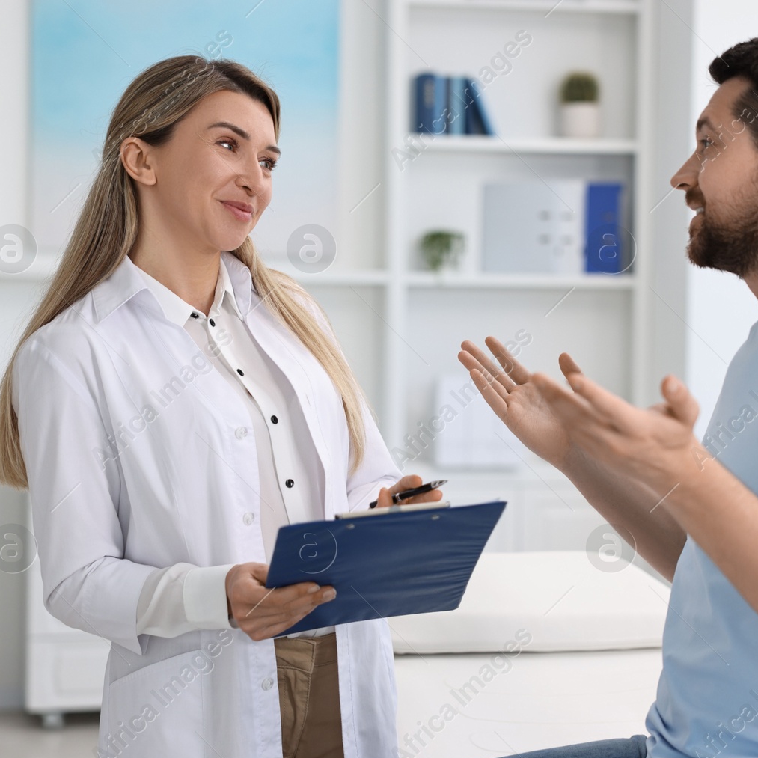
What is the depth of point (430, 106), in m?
3.609
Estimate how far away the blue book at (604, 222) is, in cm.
372.9
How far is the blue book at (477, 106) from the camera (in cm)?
366.6
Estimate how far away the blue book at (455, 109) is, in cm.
365.0
